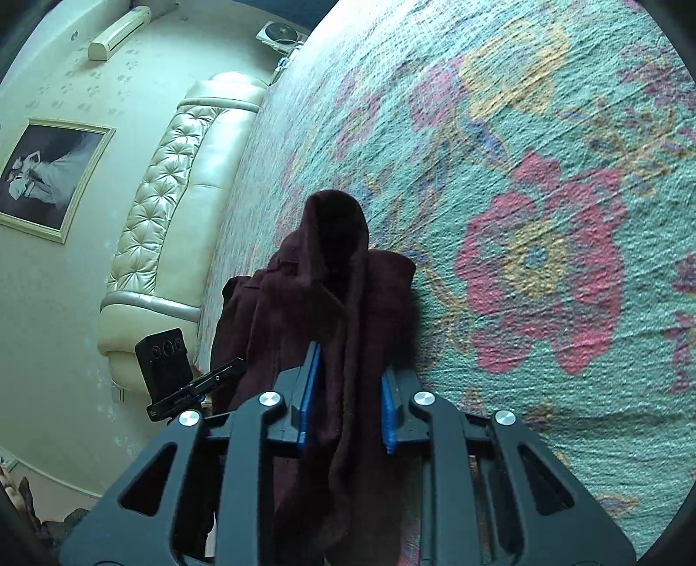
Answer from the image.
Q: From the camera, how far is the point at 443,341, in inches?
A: 4.0 in
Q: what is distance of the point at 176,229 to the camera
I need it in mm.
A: 1070 mm
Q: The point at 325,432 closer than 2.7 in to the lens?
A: No
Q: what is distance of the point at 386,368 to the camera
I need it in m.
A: 0.099 m
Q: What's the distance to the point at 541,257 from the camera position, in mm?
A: 71 mm
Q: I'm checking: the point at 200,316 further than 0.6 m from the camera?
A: Yes
